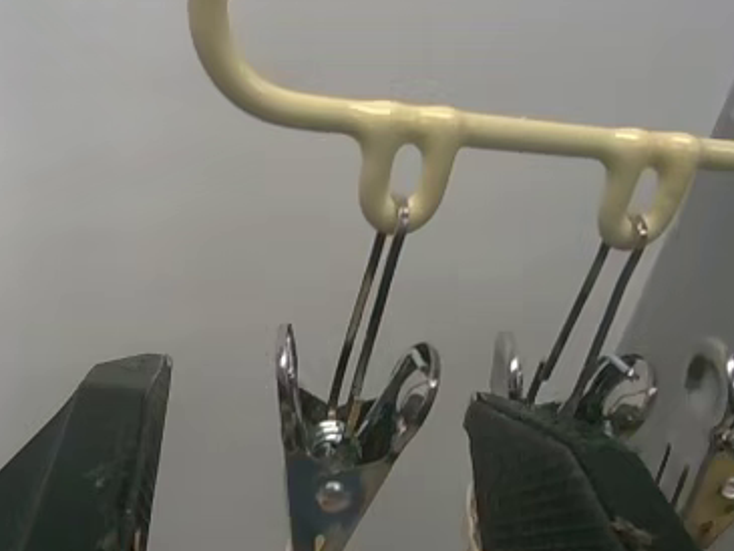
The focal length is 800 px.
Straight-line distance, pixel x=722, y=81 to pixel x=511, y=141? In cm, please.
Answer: 82.2 cm.
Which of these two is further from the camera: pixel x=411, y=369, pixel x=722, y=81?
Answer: Pixel x=722, y=81.
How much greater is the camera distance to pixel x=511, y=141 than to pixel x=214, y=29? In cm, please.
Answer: 2.7 cm.
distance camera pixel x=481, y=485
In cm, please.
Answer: 10.3 cm.
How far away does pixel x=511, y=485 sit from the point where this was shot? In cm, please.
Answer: 9.2 cm.
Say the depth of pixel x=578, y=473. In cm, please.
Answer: 7.8 cm.
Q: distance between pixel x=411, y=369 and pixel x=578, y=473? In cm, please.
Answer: 10.4 cm.
